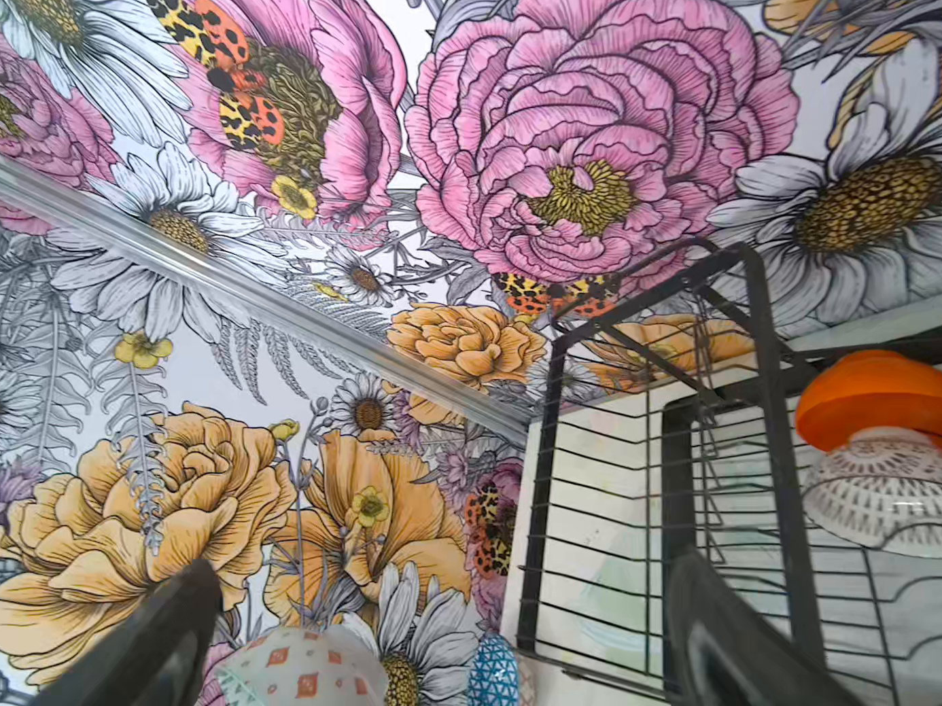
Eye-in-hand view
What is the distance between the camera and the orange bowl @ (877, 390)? 13.2 inches
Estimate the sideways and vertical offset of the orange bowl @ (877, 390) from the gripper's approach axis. 12.8 inches right, then 4.1 inches down
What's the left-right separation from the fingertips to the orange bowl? 12.8 inches right
